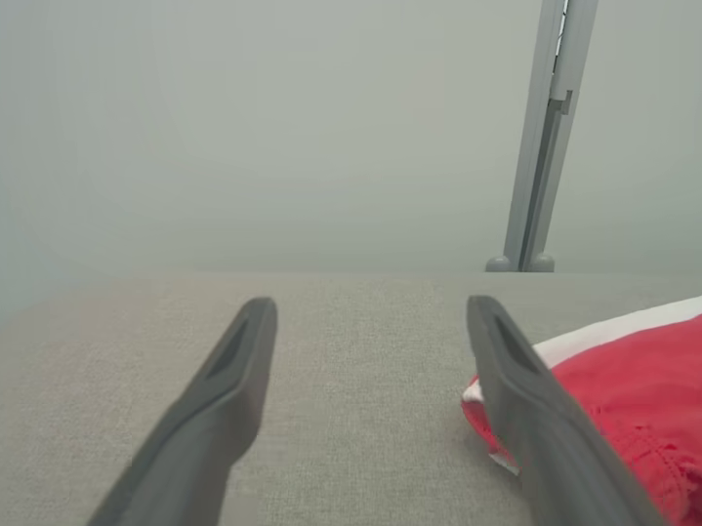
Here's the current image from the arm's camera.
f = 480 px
Q: From the camera's point of view, which is nearer: the surface at x=655, y=18 or the surface at x=372, y=349?
A: surface at x=372, y=349
Q: From where this photo was taken, how far away is the surface at x=254, y=218 in cm? A rough figure will do. Number only.
A: 76
Q: Of the surface at x=291, y=313 and the surface at x=89, y=68, which lies nearer to the camera?
A: surface at x=291, y=313
Q: Seen from the camera, which is farther off, the surface at x=550, y=141 or the surface at x=324, y=340?
A: surface at x=550, y=141
Q: Distance, the surface at x=372, y=349 to the surface at x=655, y=18 in cm? A rough figure will do. Number only.
A: 62
Q: How much is the distance from the surface at x=254, y=218 to the surface at x=324, y=340 in cm? A rough figure will do. Number only.
A: 46
